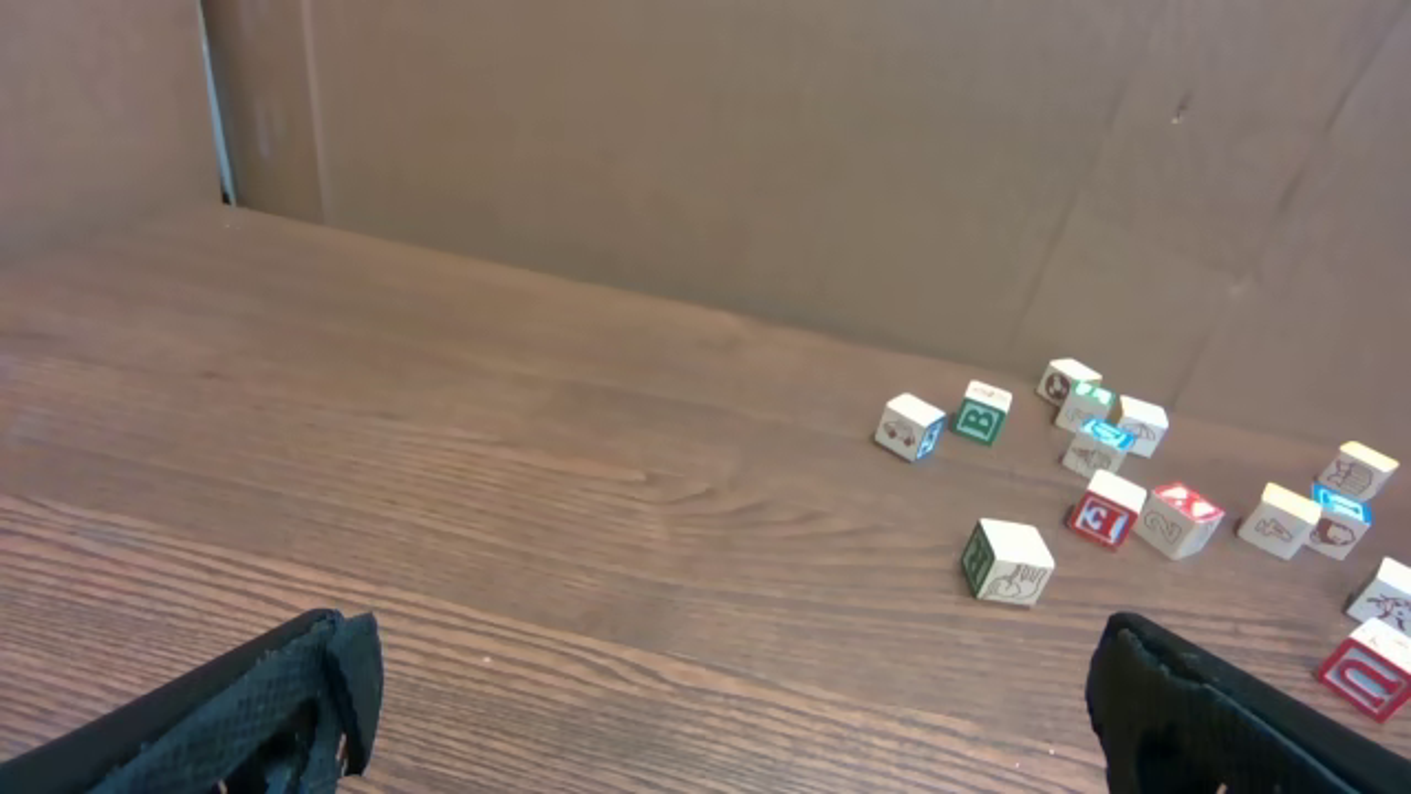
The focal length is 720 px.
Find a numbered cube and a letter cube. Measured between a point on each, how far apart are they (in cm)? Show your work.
Numbered cube: at (1182, 517), depth ≈ 40.4 cm
Letter cube: at (913, 420), depth ≈ 44.7 cm
Difference across the image ≈ 15.2 cm
Depth difference = 44.7 − 40.4 = 4.3 cm
Distance = √(difference across the image² + depth difference²) = √(15.2² + 4.3²) = 15.8 cm
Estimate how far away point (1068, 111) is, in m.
0.515
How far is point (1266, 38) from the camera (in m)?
0.474
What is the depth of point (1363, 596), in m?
0.389
